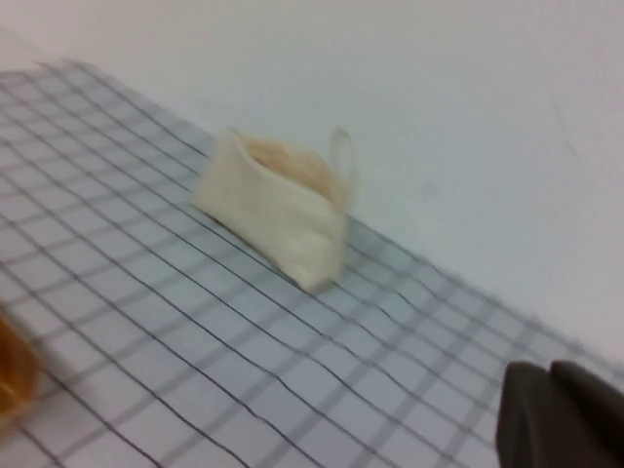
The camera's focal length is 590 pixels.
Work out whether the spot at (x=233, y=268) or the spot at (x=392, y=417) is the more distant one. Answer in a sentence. Between the spot at (x=392, y=417) and the spot at (x=233, y=268), the one that lies farther from the camera is the spot at (x=233, y=268).
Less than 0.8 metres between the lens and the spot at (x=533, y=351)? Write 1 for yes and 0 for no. 1
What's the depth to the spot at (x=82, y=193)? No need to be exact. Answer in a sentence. The camera sees the spot at (x=82, y=193) at a depth of 0.64 metres.
